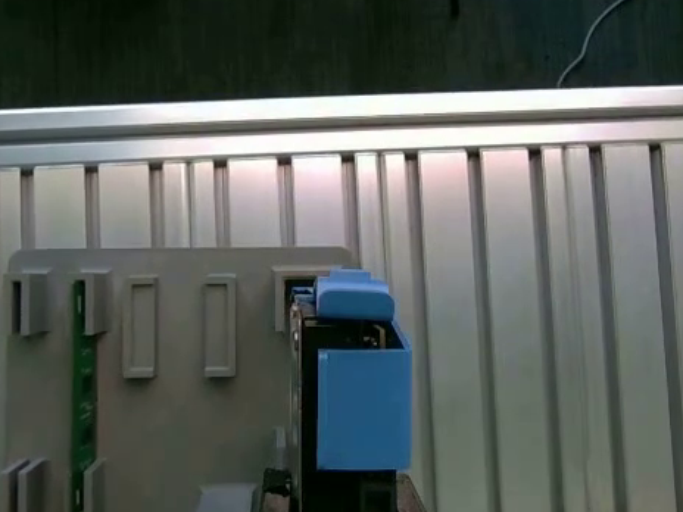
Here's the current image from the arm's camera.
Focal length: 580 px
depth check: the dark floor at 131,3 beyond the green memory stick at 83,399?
yes

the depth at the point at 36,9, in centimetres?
112.8

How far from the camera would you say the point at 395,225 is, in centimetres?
36.3

